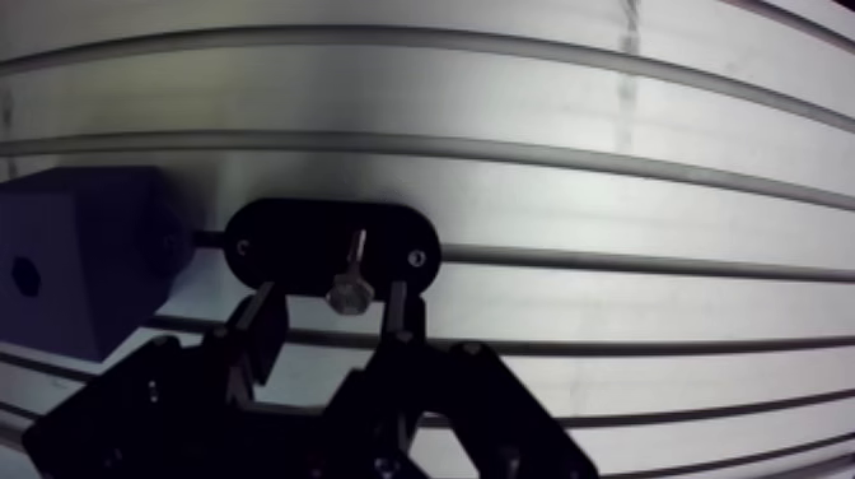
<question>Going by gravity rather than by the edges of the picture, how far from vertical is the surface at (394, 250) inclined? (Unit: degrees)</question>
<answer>about 77 deg</answer>
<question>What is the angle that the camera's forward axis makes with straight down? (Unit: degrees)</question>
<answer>about 16 deg</answer>
